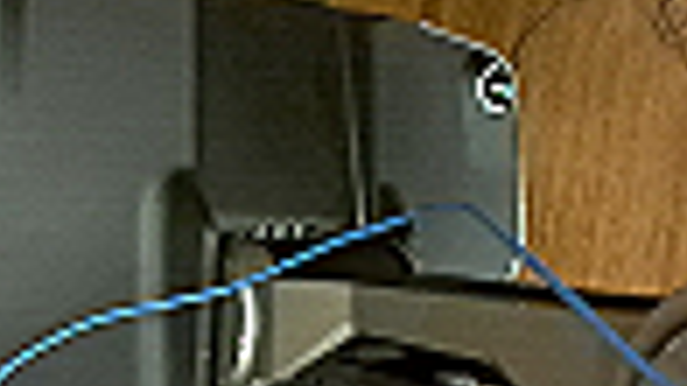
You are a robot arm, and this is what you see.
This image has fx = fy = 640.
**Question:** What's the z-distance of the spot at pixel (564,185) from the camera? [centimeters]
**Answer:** 125.8cm

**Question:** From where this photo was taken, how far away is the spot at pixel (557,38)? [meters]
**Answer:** 1.229m

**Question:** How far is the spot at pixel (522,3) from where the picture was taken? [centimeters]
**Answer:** 117.4cm

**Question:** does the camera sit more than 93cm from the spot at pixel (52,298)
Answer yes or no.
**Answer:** no

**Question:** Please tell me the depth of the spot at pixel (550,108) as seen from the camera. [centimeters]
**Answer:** 122.6cm

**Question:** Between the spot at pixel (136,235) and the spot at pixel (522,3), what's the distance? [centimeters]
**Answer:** 90.8cm

